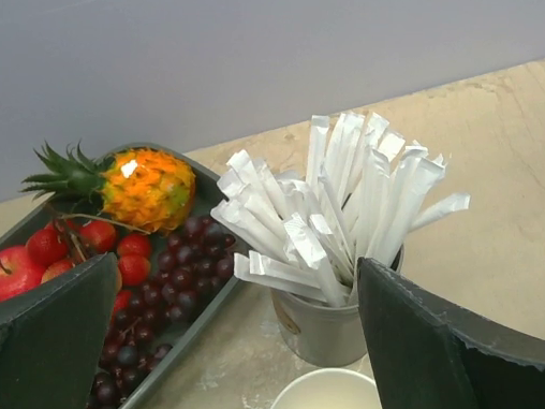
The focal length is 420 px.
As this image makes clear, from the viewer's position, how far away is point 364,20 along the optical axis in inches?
20.49

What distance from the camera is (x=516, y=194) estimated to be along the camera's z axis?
0.521 metres

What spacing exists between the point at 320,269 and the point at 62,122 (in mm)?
412

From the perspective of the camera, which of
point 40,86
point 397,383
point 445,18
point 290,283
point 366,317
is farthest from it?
point 445,18

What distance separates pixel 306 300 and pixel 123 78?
1.128ft

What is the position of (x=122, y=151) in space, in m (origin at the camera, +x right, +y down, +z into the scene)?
(-0.182, -0.064, 0.501)

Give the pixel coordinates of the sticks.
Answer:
[338,196]

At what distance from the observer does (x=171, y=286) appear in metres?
0.423

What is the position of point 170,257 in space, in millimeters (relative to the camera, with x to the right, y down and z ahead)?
(-106, 54, 430)

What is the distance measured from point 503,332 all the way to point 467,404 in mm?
20

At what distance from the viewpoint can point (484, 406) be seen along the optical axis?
6.9cm

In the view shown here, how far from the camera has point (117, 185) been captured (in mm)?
450

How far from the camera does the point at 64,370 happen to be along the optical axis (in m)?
0.105

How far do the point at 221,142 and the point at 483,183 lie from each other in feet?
1.168

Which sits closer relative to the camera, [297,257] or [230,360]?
[297,257]

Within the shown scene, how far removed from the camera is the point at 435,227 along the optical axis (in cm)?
50.4

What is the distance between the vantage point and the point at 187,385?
42.3cm

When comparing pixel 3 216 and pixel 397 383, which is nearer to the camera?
pixel 397 383
